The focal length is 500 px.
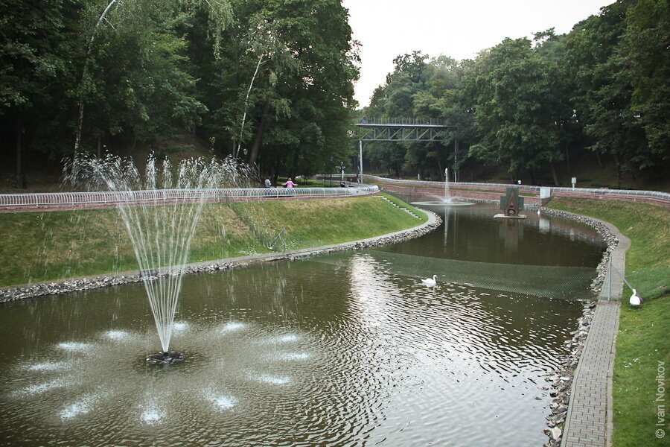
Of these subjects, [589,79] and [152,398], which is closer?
[152,398]

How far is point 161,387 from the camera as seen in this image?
13.0m

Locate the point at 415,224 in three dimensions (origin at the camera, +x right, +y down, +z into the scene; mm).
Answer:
(7709, 107, 48188)

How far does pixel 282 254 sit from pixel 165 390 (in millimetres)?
18903

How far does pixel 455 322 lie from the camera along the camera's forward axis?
60.2 ft

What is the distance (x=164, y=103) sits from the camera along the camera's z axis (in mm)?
38312

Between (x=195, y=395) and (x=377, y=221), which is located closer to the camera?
(x=195, y=395)

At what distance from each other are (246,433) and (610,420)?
7535 mm

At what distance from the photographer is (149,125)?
123 ft

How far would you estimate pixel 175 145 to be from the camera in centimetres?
4841

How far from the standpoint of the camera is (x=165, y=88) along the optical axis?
36812 millimetres

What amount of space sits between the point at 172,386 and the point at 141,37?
26807mm

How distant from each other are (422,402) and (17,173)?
102ft

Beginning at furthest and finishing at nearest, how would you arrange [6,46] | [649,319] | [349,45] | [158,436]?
1. [349,45]
2. [6,46]
3. [649,319]
4. [158,436]

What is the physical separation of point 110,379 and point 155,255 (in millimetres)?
15112

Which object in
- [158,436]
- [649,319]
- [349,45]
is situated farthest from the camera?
[349,45]

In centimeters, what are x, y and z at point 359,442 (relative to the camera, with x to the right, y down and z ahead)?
(51, 458, 1054)

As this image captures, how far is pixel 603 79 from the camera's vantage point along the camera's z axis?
5975cm

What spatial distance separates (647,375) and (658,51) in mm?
41025

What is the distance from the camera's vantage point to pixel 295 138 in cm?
4669

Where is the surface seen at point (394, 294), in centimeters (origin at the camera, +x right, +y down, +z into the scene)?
(267, 317, 2252)

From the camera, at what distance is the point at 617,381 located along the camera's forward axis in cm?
1216

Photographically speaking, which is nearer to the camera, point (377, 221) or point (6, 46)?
point (6, 46)
